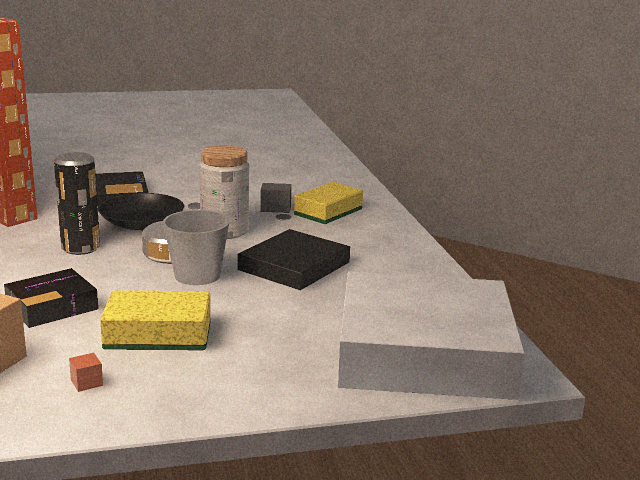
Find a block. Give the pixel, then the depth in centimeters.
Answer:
(86,371), 87.5 centimeters

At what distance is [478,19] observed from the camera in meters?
3.165

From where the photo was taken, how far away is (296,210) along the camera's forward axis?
1.369m

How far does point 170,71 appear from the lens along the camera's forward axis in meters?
3.965

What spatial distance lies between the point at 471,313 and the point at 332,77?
2707 millimetres

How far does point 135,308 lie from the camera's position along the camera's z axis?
0.969 metres

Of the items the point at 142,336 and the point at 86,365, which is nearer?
the point at 86,365

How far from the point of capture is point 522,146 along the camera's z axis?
3.229 metres

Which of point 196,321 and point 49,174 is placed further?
point 49,174

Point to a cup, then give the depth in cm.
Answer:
[196, 248], 109.2 cm

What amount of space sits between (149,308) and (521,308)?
2152 millimetres

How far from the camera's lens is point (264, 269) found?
3.743 ft

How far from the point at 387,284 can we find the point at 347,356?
15.0 cm

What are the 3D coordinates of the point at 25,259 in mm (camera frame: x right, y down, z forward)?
(-400, 26, 1180)

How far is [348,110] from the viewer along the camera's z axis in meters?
3.557

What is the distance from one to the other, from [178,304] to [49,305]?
15.5cm

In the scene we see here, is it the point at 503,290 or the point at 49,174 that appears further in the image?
the point at 49,174

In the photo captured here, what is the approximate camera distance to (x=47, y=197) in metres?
1.414

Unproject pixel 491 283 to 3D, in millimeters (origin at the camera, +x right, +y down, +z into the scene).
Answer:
(202, 51, 1022)
